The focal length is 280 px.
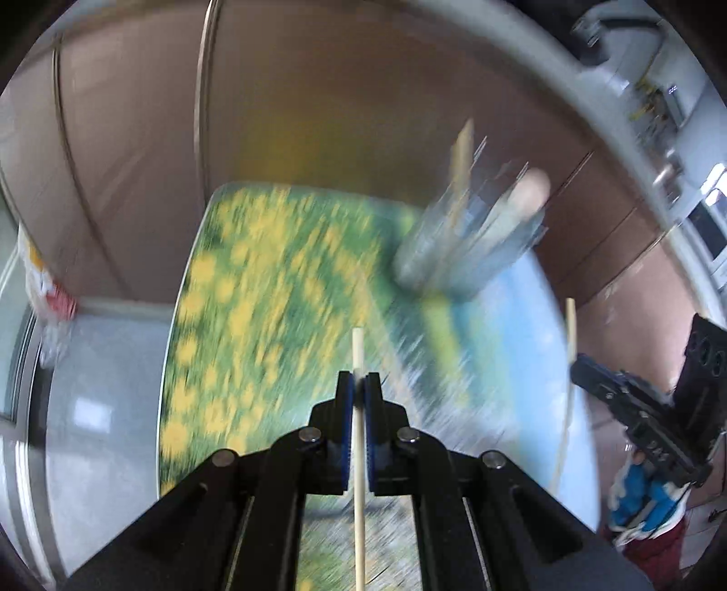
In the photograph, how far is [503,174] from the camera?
14.19 inches

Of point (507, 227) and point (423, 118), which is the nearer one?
point (507, 227)

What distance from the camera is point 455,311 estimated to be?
0.350m

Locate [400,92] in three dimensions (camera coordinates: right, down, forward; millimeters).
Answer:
(47, -248, 254)

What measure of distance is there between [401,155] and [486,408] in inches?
13.35

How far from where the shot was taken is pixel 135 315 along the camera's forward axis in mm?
595

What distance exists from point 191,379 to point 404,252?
0.854ft

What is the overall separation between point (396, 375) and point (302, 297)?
128mm

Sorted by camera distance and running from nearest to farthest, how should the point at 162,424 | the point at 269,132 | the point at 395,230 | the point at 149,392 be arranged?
the point at 162,424
the point at 269,132
the point at 395,230
the point at 149,392

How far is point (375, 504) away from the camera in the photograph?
0.663 feet

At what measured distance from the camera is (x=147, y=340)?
23.87 inches

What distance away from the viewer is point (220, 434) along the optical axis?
19.8 centimetres

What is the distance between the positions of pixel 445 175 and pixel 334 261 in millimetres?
213

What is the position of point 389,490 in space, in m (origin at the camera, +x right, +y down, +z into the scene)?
(0.009, 0.055, 0.069)

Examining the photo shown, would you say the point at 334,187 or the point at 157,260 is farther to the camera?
the point at 157,260

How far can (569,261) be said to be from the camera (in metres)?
0.575

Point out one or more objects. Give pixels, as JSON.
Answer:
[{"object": "pale wooden chopstick", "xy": [358, 355]}]

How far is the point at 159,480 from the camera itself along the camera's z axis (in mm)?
155
